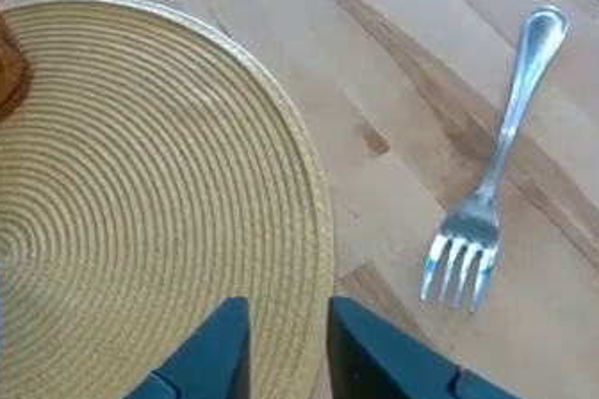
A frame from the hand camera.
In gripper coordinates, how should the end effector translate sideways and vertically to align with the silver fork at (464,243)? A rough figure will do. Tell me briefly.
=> It's 4in to the right and 2in down.
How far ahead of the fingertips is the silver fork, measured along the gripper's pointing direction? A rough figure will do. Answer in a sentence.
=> Projected onto the approach axis, the distance from the fingertips to the silver fork comes to 6in.
